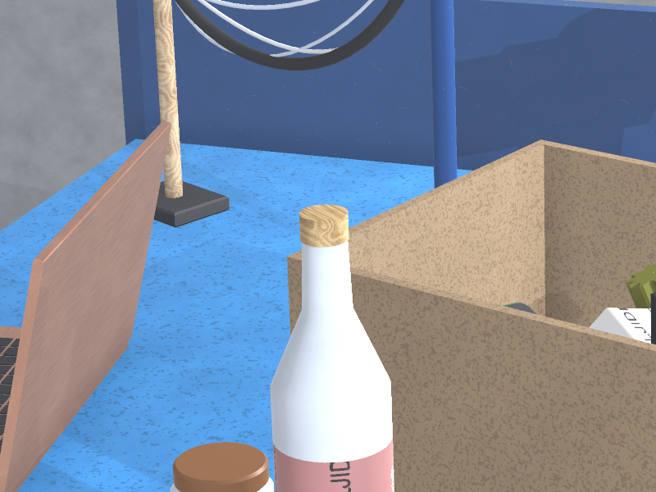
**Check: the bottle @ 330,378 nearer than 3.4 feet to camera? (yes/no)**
no

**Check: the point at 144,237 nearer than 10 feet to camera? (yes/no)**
yes

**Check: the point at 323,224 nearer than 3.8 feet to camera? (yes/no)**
no

